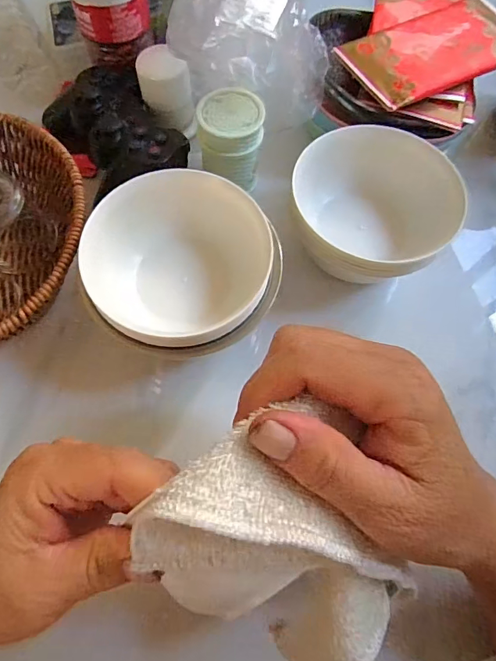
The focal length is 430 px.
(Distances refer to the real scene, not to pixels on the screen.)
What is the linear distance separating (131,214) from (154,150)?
0.281 ft

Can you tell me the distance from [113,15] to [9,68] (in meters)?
0.109

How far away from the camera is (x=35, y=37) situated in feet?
1.173

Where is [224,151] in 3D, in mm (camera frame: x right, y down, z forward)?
(-18, -134, 309)

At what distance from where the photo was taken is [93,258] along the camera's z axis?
25.3 cm

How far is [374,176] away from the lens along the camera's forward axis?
31.2 cm

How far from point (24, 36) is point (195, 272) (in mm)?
284

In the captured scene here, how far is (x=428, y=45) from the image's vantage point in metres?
0.322

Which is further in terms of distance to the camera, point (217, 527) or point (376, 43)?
point (376, 43)

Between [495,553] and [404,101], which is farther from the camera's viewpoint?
[404,101]

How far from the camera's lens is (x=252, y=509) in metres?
0.142

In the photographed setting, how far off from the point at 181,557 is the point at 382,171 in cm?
27.8

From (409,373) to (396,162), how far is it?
0.679 feet

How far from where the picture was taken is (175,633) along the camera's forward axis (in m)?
0.271

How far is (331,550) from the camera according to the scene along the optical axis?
0.147m

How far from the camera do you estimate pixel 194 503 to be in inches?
5.33

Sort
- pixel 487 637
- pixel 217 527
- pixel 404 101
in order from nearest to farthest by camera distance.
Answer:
1. pixel 217 527
2. pixel 487 637
3. pixel 404 101

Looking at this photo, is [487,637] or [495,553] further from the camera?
[487,637]

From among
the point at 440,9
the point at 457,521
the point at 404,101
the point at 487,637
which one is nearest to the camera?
the point at 457,521

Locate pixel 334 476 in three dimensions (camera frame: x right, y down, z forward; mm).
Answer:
(27, 46, 144)

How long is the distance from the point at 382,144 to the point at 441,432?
227mm

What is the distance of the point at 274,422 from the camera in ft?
0.466

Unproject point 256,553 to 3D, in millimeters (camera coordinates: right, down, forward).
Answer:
(2, 74, 150)
